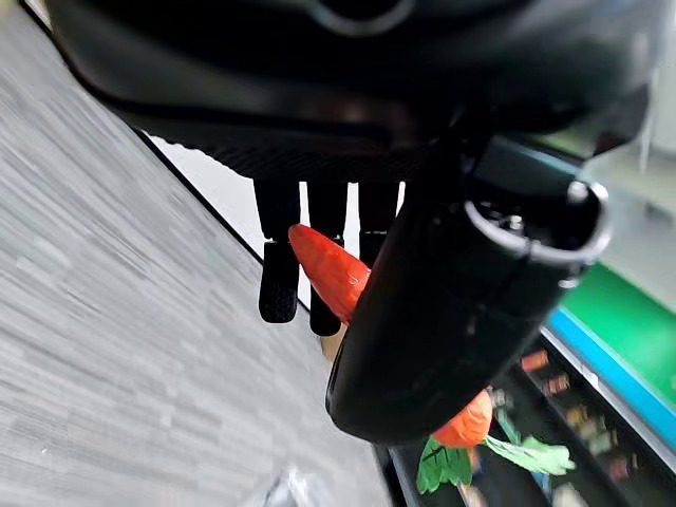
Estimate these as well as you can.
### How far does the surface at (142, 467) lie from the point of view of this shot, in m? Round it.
It's roughly 0.84 meters from the lens.

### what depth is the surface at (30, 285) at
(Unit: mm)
827 millimeters, roughly.

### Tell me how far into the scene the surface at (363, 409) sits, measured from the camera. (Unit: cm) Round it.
8 centimeters.

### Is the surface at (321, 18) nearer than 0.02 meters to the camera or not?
no

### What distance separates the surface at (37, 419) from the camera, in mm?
The surface at (37, 419) sits about 694 millimeters away.

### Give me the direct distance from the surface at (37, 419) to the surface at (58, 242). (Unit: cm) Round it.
Around 53 centimeters, point to point.

